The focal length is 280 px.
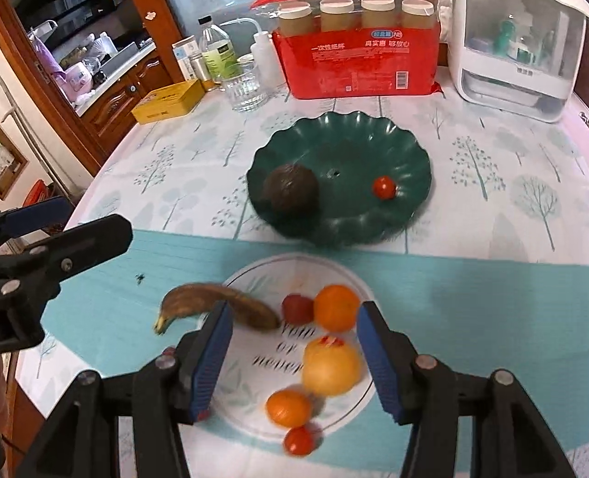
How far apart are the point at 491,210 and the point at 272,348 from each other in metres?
0.31

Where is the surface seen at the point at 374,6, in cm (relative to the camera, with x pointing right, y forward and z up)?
(12.4, 30.8, 35.7)

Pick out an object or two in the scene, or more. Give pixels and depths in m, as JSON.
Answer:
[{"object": "dark brown avocado", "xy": [290, 192], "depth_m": 0.308}, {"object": "brown banana", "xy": [206, 294], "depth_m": 0.280}, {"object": "dark green scalloped plate", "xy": [408, 148], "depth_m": 0.350}, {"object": "cherry tomato", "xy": [384, 188], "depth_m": 0.316}, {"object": "yellow fruit", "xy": [331, 367], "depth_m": 0.205}, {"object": "white round mat", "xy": [248, 382], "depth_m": 0.255}]

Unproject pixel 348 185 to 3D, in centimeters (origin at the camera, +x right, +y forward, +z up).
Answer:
(6.9, 35.3, 6.9)

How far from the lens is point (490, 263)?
0.854 ft

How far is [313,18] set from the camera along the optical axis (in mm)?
348

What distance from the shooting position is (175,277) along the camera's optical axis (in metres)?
0.34

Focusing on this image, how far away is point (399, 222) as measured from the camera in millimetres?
288

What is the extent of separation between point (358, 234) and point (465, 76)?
377 millimetres

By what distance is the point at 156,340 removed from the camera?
0.30 meters

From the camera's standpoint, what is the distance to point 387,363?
0.08m

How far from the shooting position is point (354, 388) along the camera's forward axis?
0.23 metres

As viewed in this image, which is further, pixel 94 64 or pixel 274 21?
pixel 94 64

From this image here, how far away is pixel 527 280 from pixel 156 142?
70.2 centimetres

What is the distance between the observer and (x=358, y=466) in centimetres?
18.9

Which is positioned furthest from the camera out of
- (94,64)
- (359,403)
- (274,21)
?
(94,64)

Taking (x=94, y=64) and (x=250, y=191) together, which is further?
(x=94, y=64)

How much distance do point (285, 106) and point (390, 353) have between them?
511 mm
